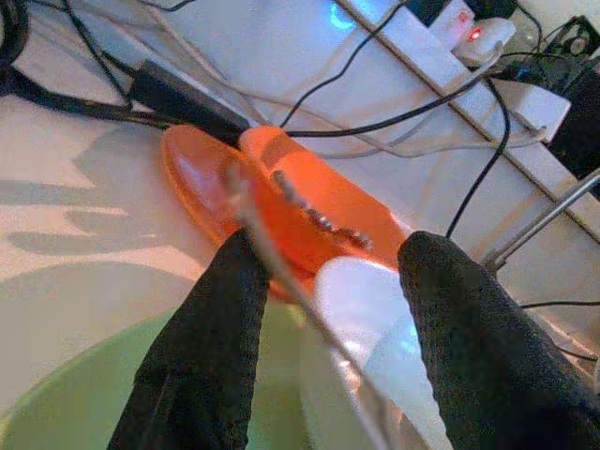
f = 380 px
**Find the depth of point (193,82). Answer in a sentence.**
It's 434 mm away.

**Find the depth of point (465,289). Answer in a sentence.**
It's 73 mm away.

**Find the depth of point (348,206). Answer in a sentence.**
It's 409 mm away.

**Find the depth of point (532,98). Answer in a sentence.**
It's 463 mm away.

